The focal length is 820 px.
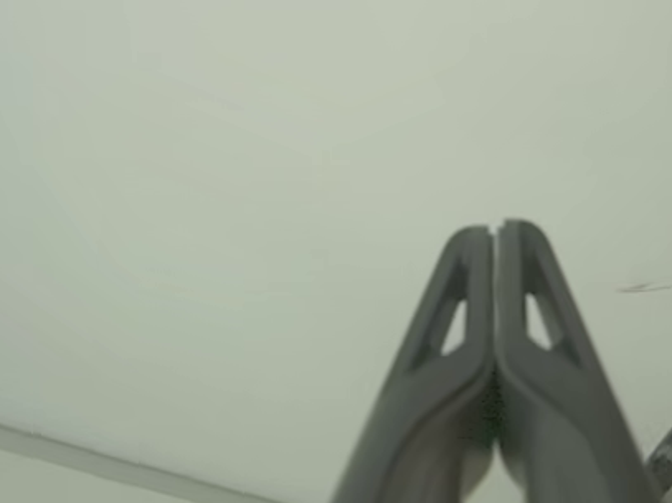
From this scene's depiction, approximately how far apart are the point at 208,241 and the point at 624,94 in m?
0.448

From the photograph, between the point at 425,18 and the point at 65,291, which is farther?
the point at 65,291

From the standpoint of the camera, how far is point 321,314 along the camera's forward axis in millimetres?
923

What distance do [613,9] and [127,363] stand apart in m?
0.669

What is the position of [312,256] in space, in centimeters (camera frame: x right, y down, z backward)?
(-2.2, 0.4, -88.0)

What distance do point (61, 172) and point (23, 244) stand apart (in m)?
0.107

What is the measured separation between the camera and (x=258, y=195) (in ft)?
2.782

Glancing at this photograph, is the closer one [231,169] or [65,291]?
[231,169]

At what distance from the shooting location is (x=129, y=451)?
3.591ft

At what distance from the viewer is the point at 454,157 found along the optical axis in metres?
0.790

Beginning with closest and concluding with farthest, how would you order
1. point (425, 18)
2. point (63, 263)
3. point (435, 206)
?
point (425, 18), point (435, 206), point (63, 263)

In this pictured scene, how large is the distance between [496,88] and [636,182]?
0.562 ft

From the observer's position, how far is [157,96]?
0.799 meters

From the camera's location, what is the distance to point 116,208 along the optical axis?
88.2 centimetres

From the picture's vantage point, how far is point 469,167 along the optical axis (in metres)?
0.793

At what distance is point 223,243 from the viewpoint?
34.98 inches

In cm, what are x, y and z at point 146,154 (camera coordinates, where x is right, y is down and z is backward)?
(-18.2, -9.5, -83.9)

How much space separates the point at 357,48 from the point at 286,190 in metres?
0.168

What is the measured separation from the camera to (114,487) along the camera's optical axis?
3.557ft

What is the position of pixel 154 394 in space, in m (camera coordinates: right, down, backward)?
(-0.217, 0.174, -1.028)

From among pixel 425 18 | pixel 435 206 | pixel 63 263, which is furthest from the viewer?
pixel 63 263

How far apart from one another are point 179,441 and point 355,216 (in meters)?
0.422
